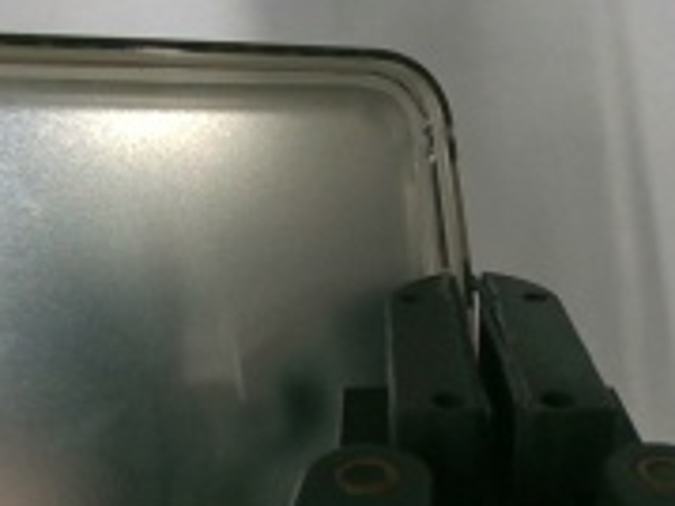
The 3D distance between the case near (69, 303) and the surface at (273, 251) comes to three centimetres.
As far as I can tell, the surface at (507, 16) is fifteen centimetres from the camera.
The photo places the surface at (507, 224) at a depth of sixteen centimetres.
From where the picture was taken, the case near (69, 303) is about thirteen centimetres away.
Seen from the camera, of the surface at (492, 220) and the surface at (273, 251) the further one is the surface at (492, 220).
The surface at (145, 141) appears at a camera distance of thirteen centimetres.
